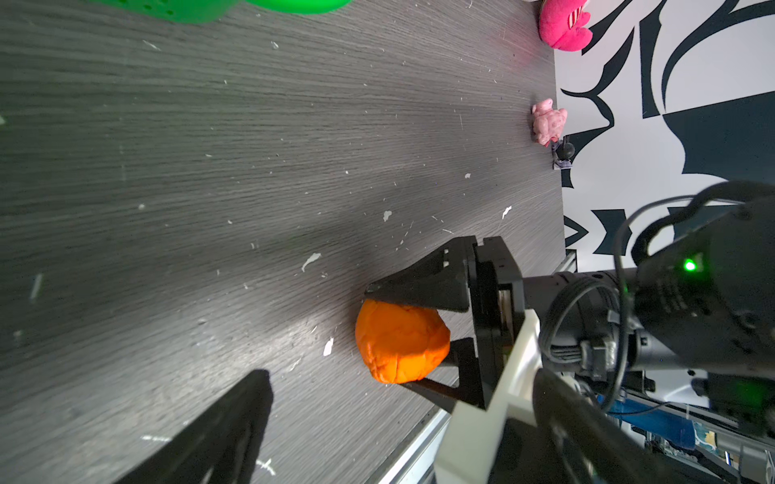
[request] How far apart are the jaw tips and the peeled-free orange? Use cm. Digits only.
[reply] 7.2
